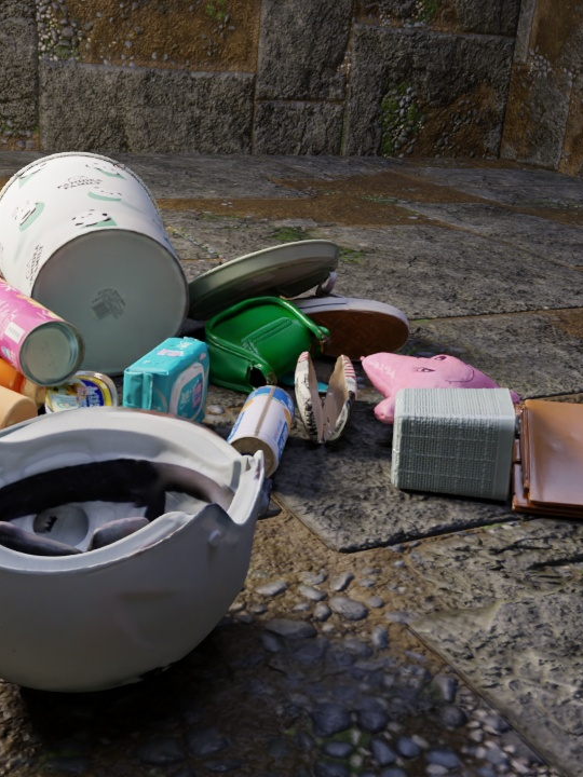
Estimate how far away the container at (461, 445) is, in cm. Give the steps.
Edge pixels: (391, 442), (513, 442)
Physical span ≈ 11.7 cm
Span in pixels = 513 − 391 = 122 px
Focal length ≈ 990 px
Depth = focal length × physical span ÷ span in pixels = 990 × 11.7 ÷ 122 = 94.9 cm
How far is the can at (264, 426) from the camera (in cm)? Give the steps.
Edge pixels: (276, 386), (247, 454)
Physical span ≈ 7.3 cm
Span in pixels = √((276 − 247)² + (454 − 386)²) = 74 px
Depth = focal length × physical span ÷ span in pixels = 990 × 7.3 ÷ 74 = 97.7 cm
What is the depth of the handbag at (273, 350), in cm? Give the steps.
Edge pixels: (206, 338), (328, 338)
Physical span ≈ 14.5 cm
Span in pixels = 328 − 206 = 122 px
Depth = focal length × physical span ÷ span in pixels = 990 × 14.5 ÷ 122 = 117.7 cm
